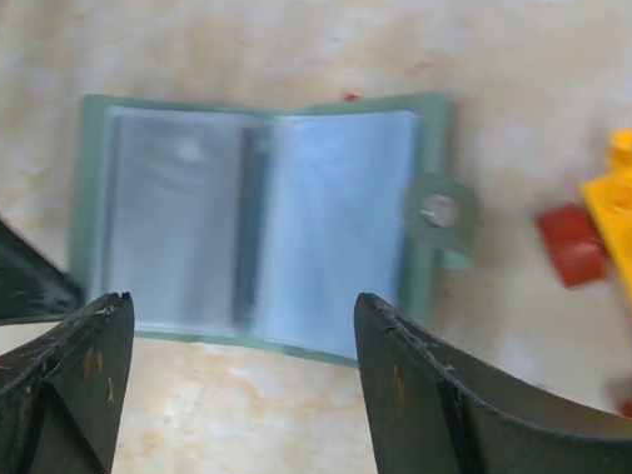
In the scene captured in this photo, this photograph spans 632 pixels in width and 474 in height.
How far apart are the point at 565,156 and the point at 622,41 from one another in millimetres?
43

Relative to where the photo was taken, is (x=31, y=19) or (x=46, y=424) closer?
(x=46, y=424)

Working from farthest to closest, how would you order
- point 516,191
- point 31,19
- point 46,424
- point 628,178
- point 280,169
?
1. point 31,19
2. point 280,169
3. point 516,191
4. point 628,178
5. point 46,424

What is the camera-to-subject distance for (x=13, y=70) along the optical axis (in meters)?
0.300

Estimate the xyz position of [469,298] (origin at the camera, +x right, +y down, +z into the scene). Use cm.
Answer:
(5.6, 2.3, 20.8)

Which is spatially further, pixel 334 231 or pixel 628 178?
pixel 334 231

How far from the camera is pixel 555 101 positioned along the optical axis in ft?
0.668

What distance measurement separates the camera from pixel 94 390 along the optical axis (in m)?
0.109

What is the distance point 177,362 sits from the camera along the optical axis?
248mm

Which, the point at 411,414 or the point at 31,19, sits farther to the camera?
the point at 31,19

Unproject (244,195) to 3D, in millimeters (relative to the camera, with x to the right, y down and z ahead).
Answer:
(-31, -18, 229)

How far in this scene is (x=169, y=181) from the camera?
0.737 ft

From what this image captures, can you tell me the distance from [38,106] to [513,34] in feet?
0.804

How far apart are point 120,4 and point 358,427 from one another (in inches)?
9.44

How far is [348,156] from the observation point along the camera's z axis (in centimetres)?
21.4

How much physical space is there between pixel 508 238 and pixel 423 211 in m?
0.033

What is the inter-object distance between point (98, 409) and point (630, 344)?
0.169 meters

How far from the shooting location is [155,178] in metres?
0.224

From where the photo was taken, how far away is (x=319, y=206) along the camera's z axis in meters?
0.220

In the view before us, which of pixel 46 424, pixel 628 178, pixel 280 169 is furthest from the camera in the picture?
pixel 280 169

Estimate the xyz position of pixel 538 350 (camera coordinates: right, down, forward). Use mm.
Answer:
(77, 40, 199)

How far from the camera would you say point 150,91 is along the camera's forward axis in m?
0.265

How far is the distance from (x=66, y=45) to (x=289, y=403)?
226 millimetres
